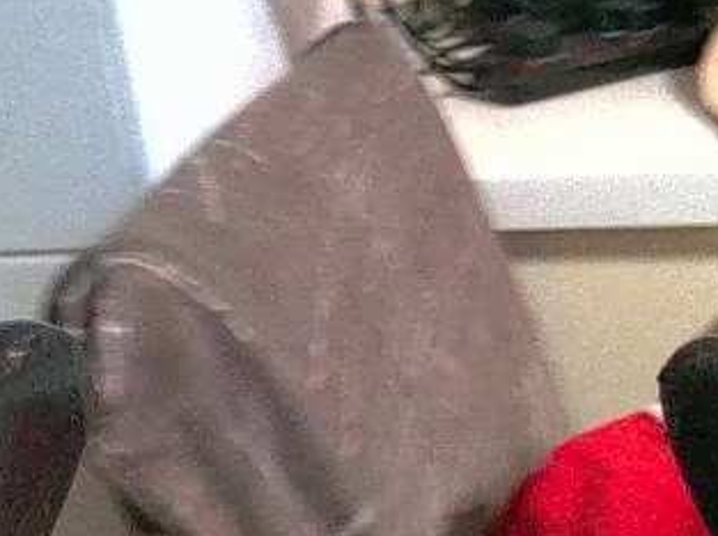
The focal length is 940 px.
depth reading for the surface at [42, 205] = 34.8 centimeters
nearer item, the surface at [375, 431] vs the surface at [90, 296] = the surface at [90, 296]
closer to viewer the surface at [551, 301] vs the surface at [120, 72] = the surface at [120, 72]
the surface at [425, 35] depth value = 80.0 centimeters
